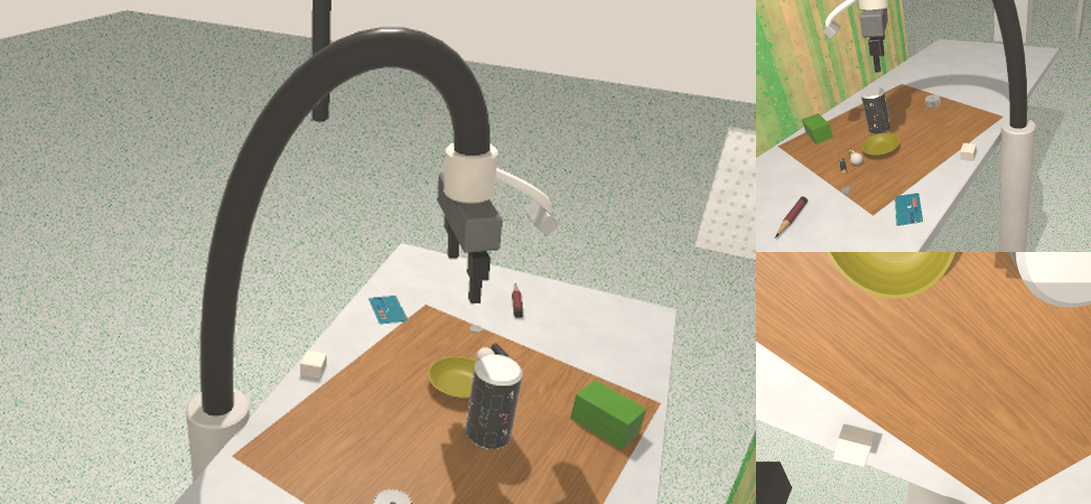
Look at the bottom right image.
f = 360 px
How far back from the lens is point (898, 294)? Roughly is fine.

299mm

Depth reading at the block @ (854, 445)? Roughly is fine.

389mm

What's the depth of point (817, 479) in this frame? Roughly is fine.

1376mm

